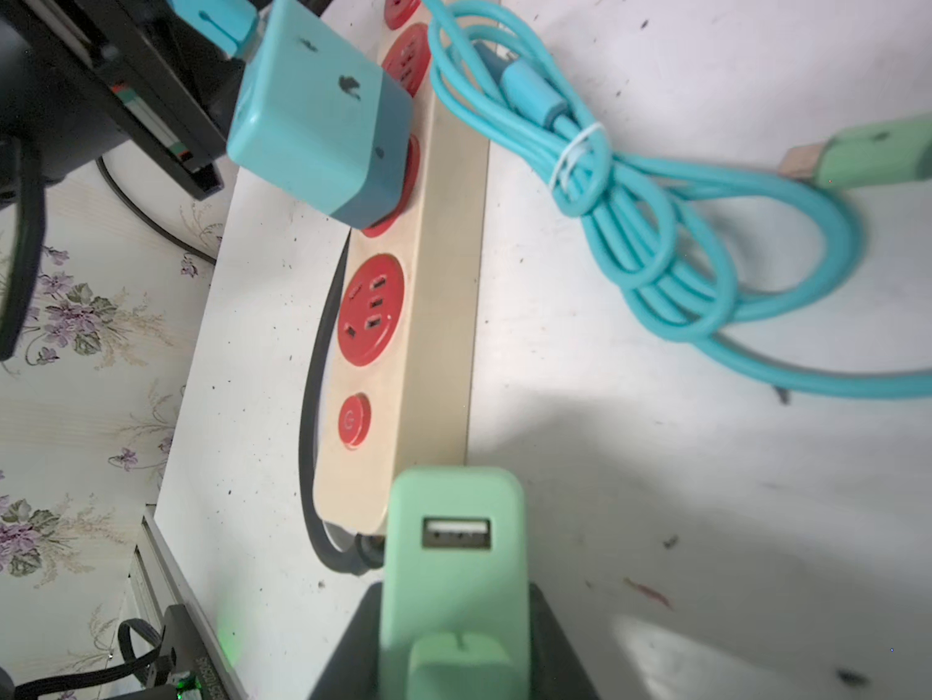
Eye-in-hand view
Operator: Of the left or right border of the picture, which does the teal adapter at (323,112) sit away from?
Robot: Right
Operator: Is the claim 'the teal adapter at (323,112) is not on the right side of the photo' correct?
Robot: Yes
